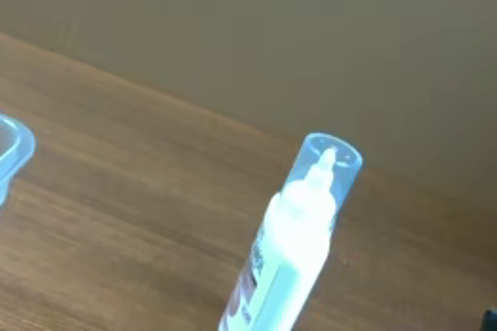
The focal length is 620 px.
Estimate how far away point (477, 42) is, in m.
0.559
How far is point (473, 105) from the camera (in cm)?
58.5
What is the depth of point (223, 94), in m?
0.629
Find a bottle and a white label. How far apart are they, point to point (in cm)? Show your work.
Bottle: at (284, 265), depth ≈ 29.7 cm
White label: at (242, 312), depth ≈ 32.4 cm
Offset across the image ≈ 3.7 cm
Depth offset = 32.4 − 29.7 = 2.7 cm
Straight-line distance = √(offset across the image² + depth offset²) = √(3.7² + 2.7²) = 4.6 cm
